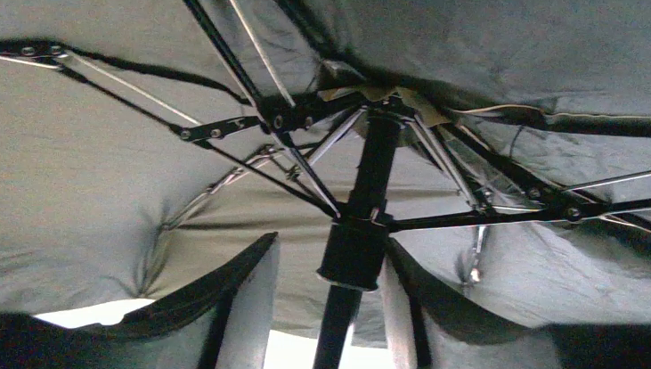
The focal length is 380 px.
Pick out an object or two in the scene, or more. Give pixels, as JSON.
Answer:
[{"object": "black runner", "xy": [354, 258]}]

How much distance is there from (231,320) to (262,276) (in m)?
0.029

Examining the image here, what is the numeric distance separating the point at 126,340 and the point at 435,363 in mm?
44

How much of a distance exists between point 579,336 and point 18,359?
49 mm

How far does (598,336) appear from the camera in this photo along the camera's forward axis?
32 mm

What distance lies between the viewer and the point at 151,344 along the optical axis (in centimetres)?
5.1

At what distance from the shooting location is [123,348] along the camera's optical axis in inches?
1.83

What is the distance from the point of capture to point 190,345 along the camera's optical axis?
6.3cm

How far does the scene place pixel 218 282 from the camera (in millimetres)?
97

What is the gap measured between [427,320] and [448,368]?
18 millimetres

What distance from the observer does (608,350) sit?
3.0 cm

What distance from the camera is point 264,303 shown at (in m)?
0.118

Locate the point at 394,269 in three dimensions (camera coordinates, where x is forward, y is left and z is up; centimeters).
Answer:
(10.5, -1.9, -2.4)

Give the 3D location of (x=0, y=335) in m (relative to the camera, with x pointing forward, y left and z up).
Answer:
(0.034, 0.028, -0.013)

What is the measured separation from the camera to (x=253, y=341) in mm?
105
